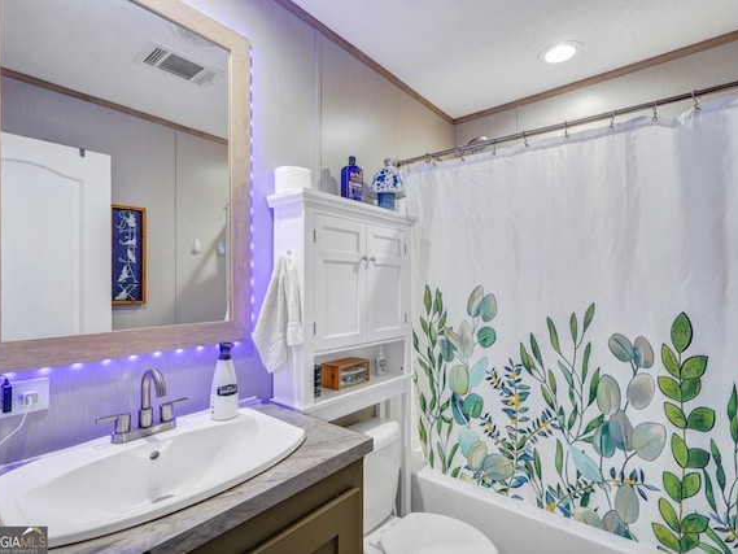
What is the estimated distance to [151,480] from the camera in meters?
1.02

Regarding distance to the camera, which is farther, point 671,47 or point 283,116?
point 671,47

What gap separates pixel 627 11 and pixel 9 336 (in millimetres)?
2390

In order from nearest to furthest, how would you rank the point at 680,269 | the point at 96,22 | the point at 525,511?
the point at 96,22
the point at 680,269
the point at 525,511

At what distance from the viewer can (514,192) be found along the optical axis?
1.71m

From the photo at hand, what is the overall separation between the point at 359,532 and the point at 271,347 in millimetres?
624

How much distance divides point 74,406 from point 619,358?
1.77 metres

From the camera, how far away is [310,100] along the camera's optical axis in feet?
5.50

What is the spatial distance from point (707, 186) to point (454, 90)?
140 centimetres

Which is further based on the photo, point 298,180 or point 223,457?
point 298,180

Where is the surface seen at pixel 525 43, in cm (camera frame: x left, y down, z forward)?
(-75, -111, 183)

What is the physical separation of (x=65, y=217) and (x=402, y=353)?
53.6 inches

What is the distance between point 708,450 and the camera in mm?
1311

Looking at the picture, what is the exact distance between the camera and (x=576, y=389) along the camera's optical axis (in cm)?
155

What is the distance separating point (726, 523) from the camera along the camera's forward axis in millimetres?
1286

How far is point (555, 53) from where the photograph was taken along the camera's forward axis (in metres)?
1.91

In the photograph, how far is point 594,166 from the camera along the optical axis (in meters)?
1.52

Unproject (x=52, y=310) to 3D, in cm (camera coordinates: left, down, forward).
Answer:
(79, 8, 100)

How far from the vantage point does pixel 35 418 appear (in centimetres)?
98

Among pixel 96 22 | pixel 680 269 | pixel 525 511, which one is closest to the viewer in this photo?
pixel 96 22

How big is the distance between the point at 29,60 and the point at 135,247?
1.65ft

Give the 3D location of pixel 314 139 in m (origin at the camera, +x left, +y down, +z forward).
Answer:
(0.23, -0.59, 1.69)
